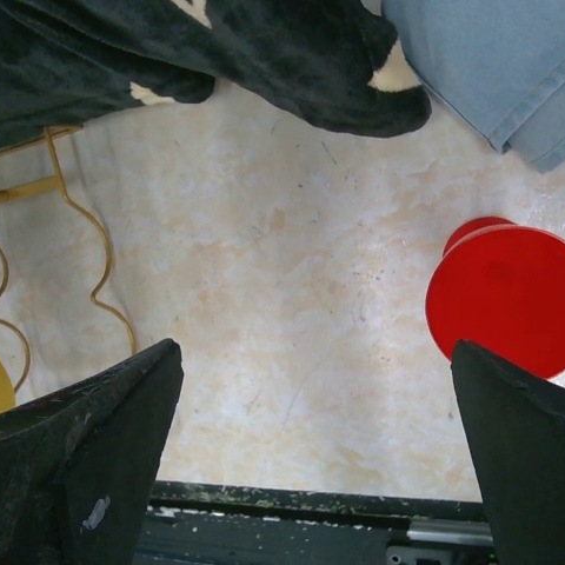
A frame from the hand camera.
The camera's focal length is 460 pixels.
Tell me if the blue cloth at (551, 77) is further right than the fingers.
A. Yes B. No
A. Yes
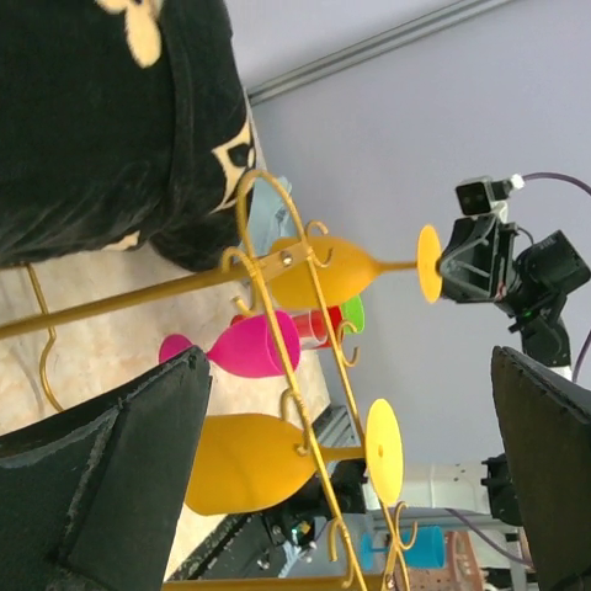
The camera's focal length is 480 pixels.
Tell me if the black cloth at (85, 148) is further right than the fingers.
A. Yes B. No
B. No
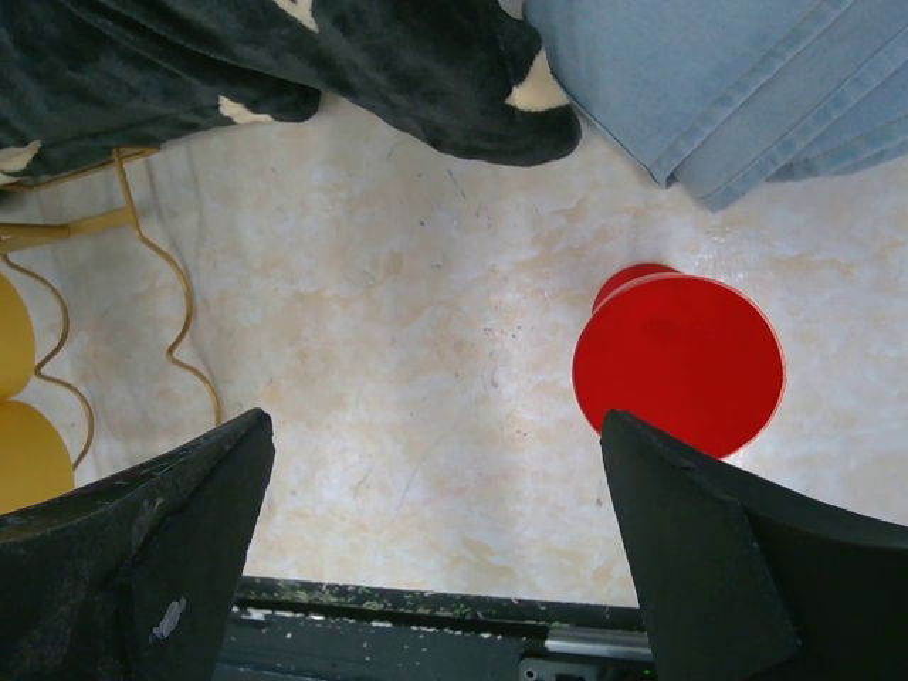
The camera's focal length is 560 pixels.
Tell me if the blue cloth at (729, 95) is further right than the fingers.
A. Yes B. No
A. Yes
